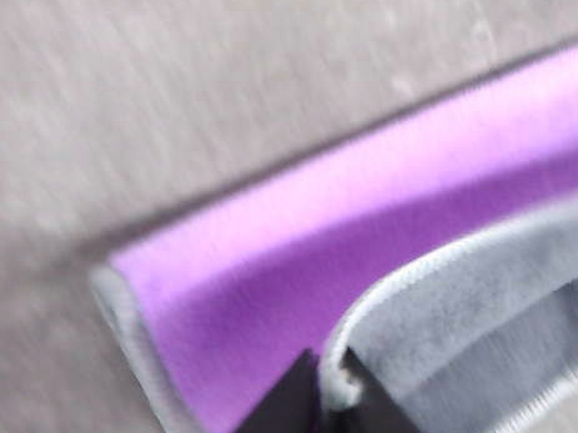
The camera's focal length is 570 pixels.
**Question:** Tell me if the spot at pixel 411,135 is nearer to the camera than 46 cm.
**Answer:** Yes

